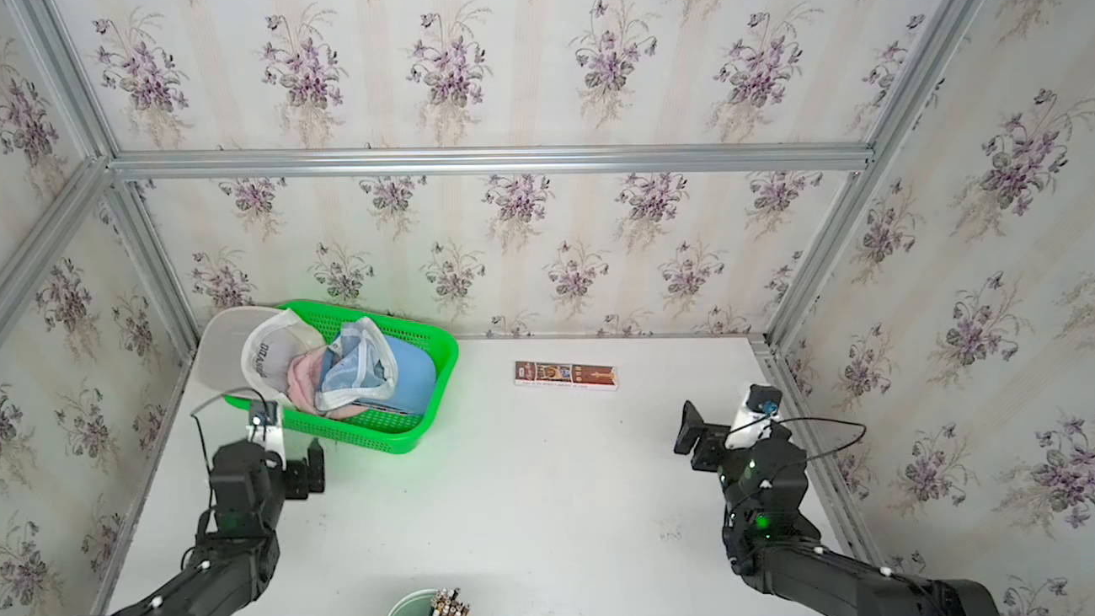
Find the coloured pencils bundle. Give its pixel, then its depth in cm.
(449, 613), 69.8 cm
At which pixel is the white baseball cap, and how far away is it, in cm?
(244, 352), 105.8 cm
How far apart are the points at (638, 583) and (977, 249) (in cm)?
64.9
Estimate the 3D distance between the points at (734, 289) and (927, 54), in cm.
44.7
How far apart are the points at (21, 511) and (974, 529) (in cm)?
126.8
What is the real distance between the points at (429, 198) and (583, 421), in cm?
47.6
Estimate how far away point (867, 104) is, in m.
0.93
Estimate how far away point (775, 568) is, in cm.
65.0
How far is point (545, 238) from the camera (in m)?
1.11
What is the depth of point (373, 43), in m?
0.86
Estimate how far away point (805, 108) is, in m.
0.93
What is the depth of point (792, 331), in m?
1.23
